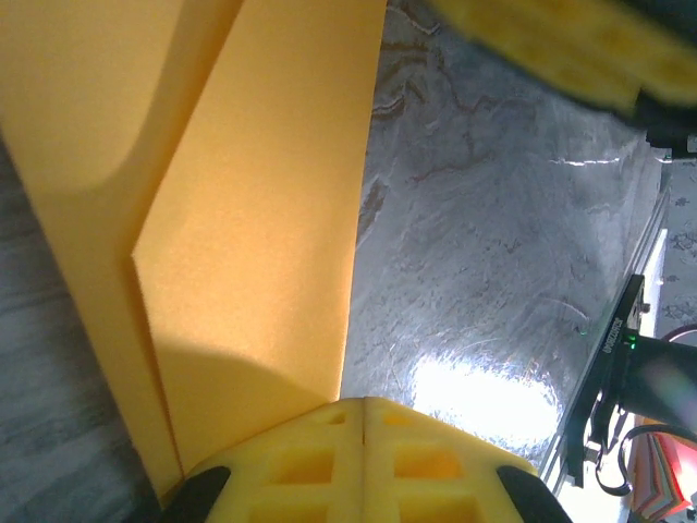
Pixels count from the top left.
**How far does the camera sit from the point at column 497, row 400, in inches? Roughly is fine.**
7 in.

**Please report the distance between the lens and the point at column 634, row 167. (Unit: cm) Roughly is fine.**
33 cm.

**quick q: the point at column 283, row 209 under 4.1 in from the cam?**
Yes.

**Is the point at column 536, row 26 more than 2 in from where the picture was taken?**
Yes.

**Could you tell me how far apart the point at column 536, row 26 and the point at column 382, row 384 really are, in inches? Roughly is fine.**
3 in.

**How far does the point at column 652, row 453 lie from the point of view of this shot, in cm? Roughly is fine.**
61 cm.

